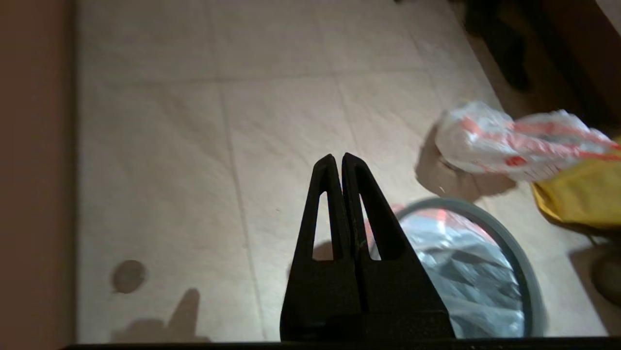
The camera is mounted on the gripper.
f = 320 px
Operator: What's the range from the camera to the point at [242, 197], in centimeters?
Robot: ~68.9cm.
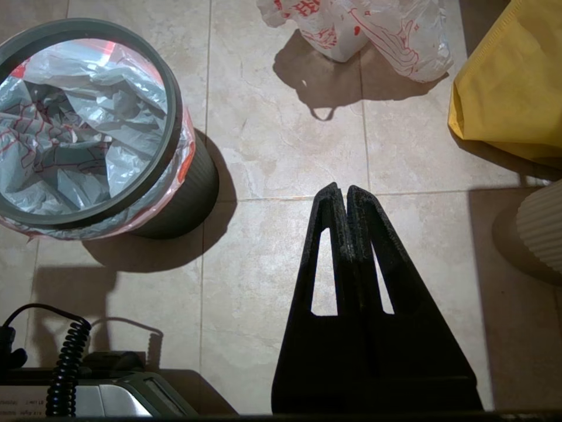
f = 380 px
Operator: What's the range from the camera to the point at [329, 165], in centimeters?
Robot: ~70.6cm.
